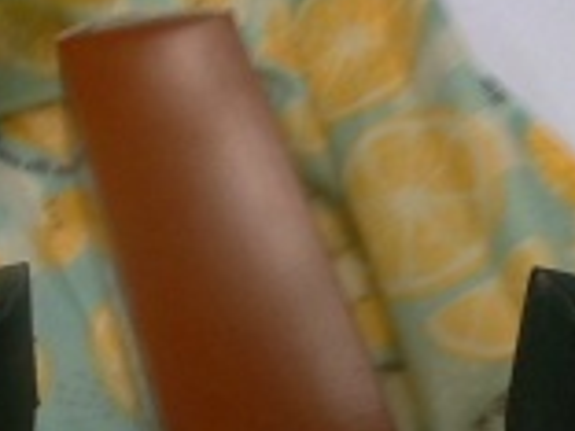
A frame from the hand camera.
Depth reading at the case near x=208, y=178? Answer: Approximately 193 millimeters.
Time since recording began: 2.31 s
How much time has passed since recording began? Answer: 2.31 seconds
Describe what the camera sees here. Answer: A smooth, reddish-brown object with a slightly tapered shape lies across a pale green cloth printed with yellow citrus slices. Dark gripper tips show at the left and right edges, and a plain whitish surface is visible in the top right corner. The picture is rather blurry.
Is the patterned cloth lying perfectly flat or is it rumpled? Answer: The cloth is rumpled, with visible folds.
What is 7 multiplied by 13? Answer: 7 multiplied by 13 is 91.
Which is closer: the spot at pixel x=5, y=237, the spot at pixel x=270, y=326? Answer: The spot at pixel x=270, y=326.
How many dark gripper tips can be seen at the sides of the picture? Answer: Two dark gripper tips can be seen.
